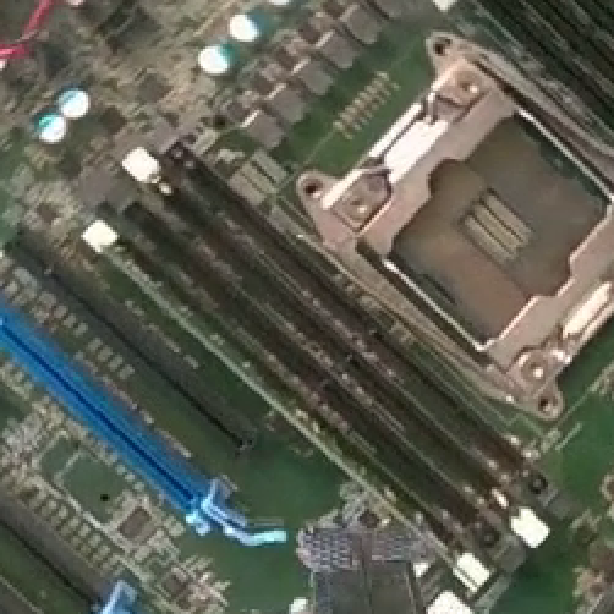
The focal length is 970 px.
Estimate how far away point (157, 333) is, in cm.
28.1
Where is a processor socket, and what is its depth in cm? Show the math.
Position in the image: (495, 221)
Endpoints: (395, 128), (608, 319)
Size in pixels = √((608 − 395)² + (319 − 128)²) = 286 px
Physical size ≈ 8.4 cm
Depth = focal length × physical size ÷ size in pixels = 970 × 8.4 ÷ 286 = 28.5 cm
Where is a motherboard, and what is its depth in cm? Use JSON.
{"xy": [380, 214], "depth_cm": 27.6}
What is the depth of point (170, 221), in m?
0.279
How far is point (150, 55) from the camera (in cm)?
28.1
